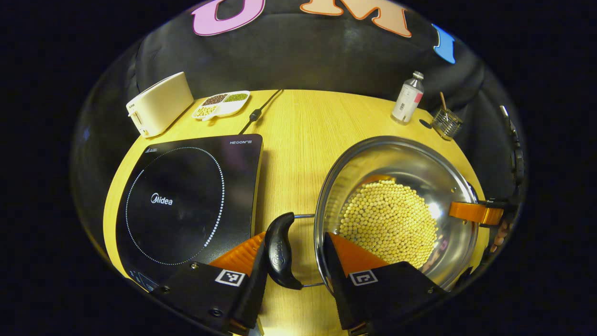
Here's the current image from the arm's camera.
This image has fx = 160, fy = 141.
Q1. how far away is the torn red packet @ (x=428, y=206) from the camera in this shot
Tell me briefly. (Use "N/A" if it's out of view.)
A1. N/A

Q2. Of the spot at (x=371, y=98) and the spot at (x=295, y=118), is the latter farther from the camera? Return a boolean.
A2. False

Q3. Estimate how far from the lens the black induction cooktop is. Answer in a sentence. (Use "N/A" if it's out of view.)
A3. The scene depth at the black induction cooktop is 14.4 centimeters.

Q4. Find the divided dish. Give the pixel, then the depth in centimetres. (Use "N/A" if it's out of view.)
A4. (x=221, y=103), 35.3 centimeters

